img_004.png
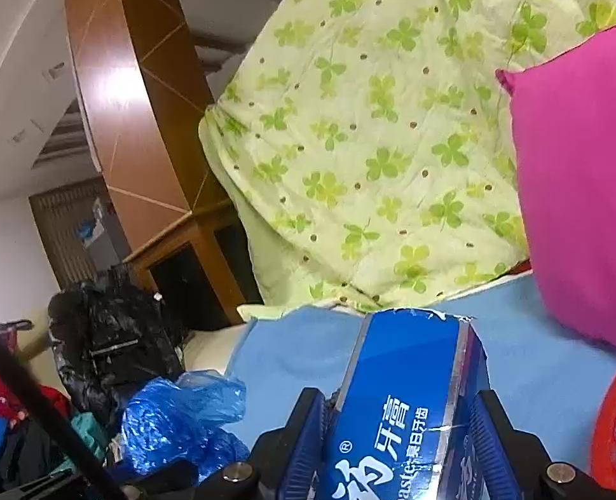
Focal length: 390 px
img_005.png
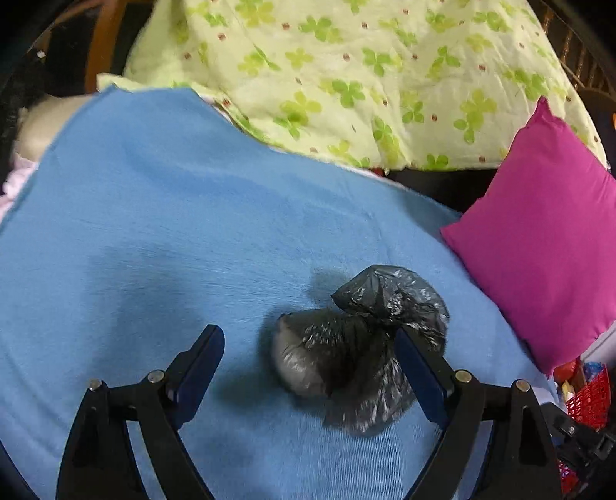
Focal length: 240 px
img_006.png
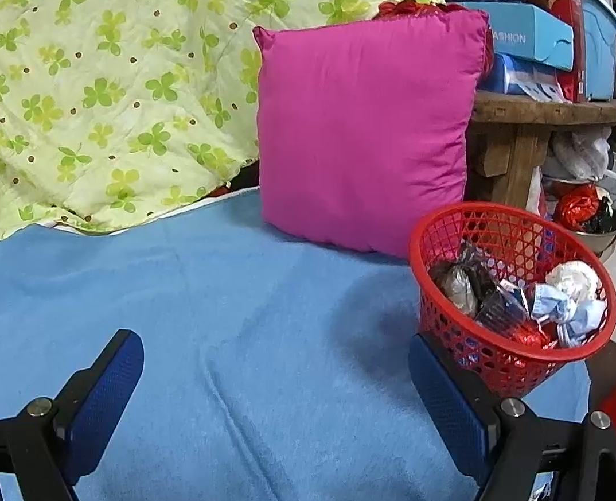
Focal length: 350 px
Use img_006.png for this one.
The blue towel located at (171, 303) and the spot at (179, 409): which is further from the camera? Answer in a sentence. The farther one is the blue towel located at (171, 303).
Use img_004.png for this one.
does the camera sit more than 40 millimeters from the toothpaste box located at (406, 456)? Yes
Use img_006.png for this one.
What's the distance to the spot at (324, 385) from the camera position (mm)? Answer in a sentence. The depth is 360 millimeters.
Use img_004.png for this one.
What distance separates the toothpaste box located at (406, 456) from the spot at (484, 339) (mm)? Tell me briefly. About 510 millimeters apart.
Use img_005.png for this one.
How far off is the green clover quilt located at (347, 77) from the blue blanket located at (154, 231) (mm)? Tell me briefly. Roughly 633 millimeters.
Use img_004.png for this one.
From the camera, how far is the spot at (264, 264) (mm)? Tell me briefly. Estimated at 1329 millimeters.
